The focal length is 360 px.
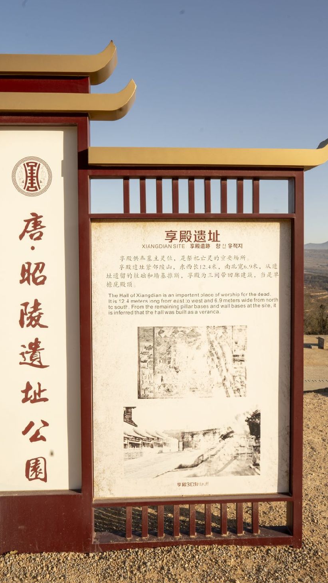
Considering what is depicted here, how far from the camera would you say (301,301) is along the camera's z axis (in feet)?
11.7

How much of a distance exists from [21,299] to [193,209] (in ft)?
5.97

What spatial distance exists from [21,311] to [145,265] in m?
1.25

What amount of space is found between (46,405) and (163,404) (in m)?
1.11

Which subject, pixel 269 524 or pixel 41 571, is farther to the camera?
pixel 269 524

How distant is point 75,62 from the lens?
3150 mm

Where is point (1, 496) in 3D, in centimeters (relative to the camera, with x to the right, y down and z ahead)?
(-151, 189, 344)

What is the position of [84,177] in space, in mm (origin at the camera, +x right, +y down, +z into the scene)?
(-731, -1050, 3244)

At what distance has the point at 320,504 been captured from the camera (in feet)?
14.4

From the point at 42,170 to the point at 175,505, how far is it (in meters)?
3.40

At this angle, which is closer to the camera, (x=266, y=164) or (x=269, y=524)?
(x=266, y=164)

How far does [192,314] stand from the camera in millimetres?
3473

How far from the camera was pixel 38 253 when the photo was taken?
3350 millimetres

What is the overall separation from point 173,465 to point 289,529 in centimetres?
134

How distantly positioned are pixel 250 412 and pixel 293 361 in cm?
64

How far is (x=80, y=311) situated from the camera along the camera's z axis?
3.32 metres

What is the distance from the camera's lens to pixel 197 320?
3.48 m

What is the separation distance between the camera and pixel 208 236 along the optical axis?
11.3 ft

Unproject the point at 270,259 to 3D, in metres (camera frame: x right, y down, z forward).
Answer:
(1.03, -0.32, 3.52)

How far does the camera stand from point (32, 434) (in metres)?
3.48
